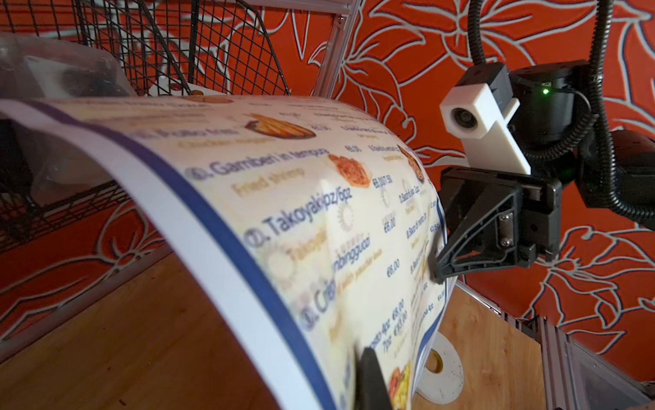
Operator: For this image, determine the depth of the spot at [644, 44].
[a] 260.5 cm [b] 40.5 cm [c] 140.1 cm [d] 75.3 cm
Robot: b
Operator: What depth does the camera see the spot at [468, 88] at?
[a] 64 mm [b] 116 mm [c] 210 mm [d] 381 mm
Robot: c
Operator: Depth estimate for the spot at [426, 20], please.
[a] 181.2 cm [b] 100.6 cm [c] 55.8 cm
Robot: c
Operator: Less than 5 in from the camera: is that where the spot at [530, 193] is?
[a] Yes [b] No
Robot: b
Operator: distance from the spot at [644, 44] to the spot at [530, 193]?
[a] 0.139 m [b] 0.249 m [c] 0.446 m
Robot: c
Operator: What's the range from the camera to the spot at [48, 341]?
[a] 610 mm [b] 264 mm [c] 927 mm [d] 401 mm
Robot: d
